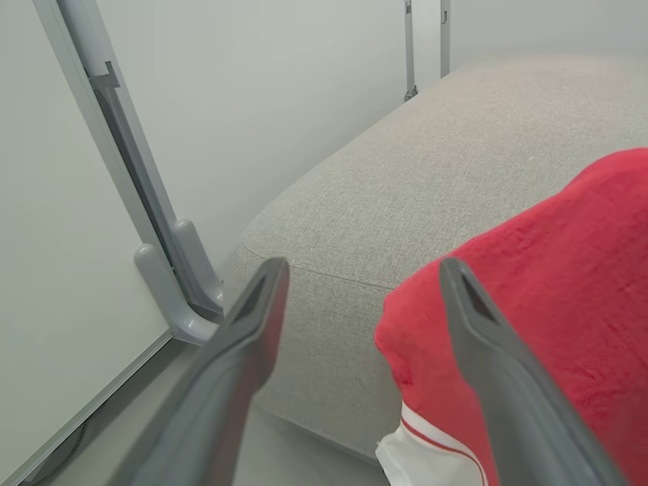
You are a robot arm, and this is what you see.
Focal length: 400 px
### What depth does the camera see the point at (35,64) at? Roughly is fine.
Roughly 50 centimeters.

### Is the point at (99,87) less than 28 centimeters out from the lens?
No.

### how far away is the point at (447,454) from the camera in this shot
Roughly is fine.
Roughly 24 centimeters.

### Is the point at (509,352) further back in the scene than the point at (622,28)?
No.

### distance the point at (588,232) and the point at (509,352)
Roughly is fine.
Roughly 12 centimeters.

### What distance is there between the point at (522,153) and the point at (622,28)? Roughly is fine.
Roughly 98 centimeters.

